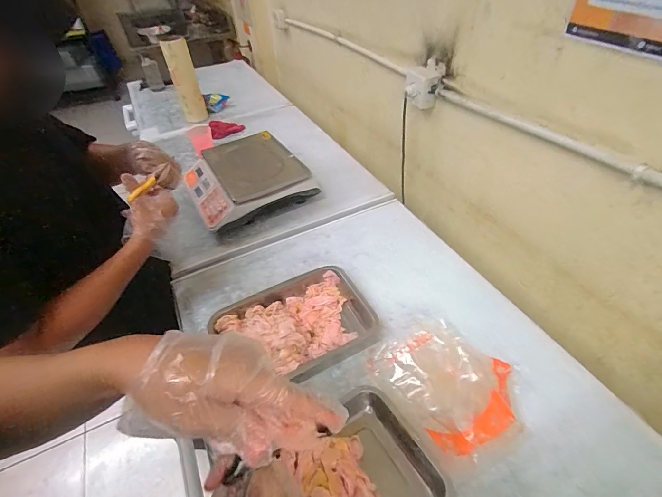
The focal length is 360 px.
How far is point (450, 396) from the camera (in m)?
0.591
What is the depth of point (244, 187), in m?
1.044
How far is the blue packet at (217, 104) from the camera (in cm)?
163.3
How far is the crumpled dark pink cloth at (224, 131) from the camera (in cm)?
144.4
